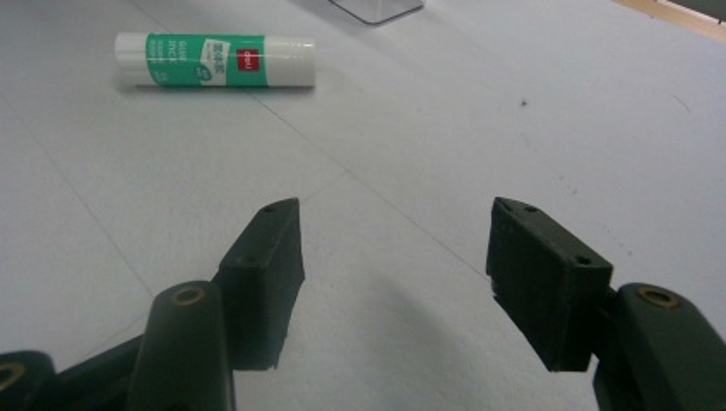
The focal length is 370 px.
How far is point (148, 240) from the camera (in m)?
0.144
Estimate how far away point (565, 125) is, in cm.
20.7
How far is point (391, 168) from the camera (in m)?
0.176
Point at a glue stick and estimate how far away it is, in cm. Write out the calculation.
Location: (192, 60)
Edge pixels: (117, 58), (313, 61)
Apparent size = sqrt((313 - 117)**2 + (61 - 58)**2) = 196 px
Physical size ~ 9.5 cm
Depth = focal length * physical size / apparent size = 370 * 9.5 / 196 = 17.9 cm
